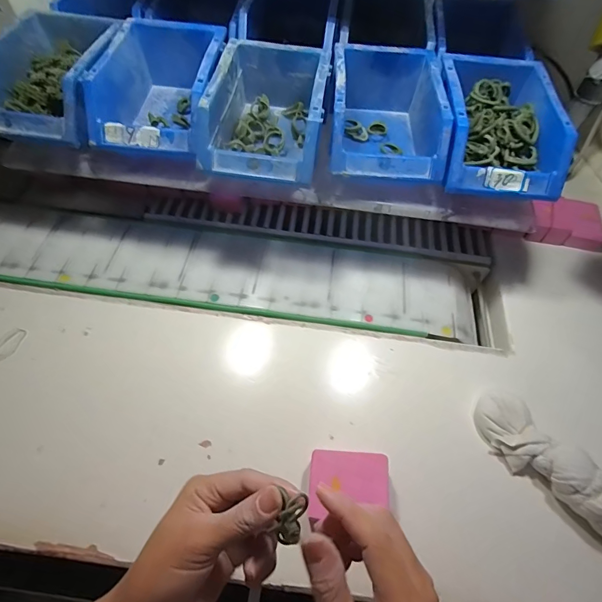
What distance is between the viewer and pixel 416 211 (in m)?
0.422

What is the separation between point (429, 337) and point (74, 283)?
443 millimetres

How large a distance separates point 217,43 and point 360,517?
50.0 centimetres

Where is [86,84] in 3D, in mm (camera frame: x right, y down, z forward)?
(-222, -224, 389)

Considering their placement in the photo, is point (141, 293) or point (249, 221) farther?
point (249, 221)

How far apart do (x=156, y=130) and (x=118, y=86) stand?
8.6cm

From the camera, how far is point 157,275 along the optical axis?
0.476 metres

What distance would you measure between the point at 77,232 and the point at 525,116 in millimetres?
578

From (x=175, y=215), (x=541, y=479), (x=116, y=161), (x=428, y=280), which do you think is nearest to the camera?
(x=541, y=479)

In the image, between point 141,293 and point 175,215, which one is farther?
point 175,215

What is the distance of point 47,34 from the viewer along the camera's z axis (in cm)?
46.7

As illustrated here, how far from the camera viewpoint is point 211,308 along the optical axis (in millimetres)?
457

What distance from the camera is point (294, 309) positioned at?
1.513 feet

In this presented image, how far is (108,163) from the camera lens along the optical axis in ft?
1.440

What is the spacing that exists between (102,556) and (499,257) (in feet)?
1.895

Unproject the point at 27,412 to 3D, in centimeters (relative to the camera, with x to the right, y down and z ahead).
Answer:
(-28.0, 11.4, 38.8)

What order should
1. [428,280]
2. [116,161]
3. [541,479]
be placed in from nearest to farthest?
[541,479] → [116,161] → [428,280]

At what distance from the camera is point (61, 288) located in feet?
1.528

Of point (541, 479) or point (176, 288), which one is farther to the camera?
point (176, 288)

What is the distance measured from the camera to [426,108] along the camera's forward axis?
1.437ft

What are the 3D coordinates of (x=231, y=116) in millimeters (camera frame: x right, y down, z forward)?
(-80, -216, 435)

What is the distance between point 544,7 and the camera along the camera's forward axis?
27.38 inches

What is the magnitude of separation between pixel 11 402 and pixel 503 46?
0.781m
